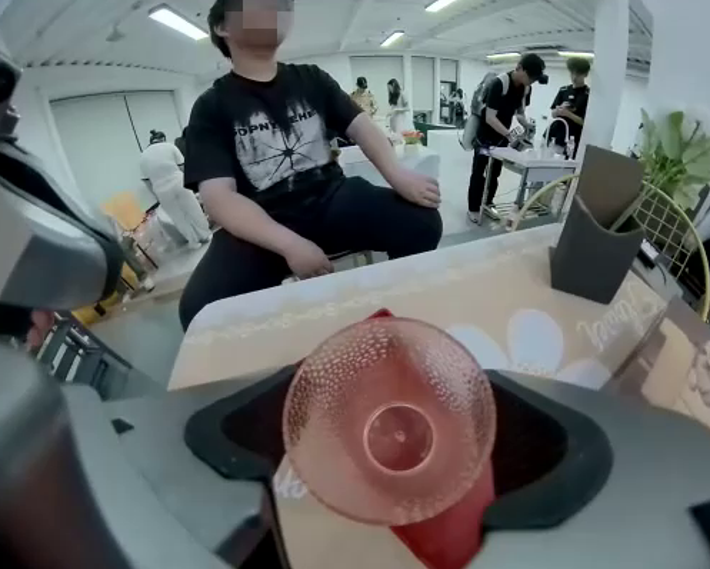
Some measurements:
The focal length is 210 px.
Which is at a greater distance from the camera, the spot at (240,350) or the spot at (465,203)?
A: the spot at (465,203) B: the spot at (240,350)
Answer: A
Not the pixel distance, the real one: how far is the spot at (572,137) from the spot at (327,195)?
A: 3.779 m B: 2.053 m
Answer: B
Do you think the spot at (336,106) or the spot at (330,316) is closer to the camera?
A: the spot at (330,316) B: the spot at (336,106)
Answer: A
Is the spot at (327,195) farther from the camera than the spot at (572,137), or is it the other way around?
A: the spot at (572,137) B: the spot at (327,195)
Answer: A
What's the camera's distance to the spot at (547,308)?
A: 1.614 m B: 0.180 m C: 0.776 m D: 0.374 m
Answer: B
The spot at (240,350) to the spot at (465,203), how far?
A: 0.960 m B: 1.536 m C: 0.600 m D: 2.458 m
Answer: D
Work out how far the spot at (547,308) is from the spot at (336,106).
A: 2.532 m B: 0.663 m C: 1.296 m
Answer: B
